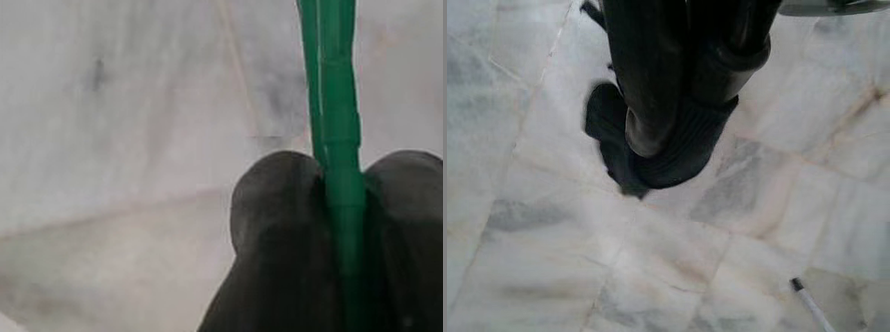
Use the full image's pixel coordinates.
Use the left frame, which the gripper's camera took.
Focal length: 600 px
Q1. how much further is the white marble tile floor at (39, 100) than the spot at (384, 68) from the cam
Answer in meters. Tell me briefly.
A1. 0.111 metres.

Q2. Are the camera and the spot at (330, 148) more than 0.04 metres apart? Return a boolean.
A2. true

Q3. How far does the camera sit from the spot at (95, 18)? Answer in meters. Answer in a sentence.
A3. It's 0.666 metres away.

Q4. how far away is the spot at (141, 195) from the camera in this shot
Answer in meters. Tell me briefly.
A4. Looks like 0.668 metres.

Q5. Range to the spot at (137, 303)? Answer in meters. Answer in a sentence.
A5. The depth is 0.684 metres.

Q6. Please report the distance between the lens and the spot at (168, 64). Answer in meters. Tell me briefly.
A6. Roughly 0.642 metres from the viewpoint.

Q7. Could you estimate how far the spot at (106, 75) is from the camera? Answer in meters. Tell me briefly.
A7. 0.666 metres or so.

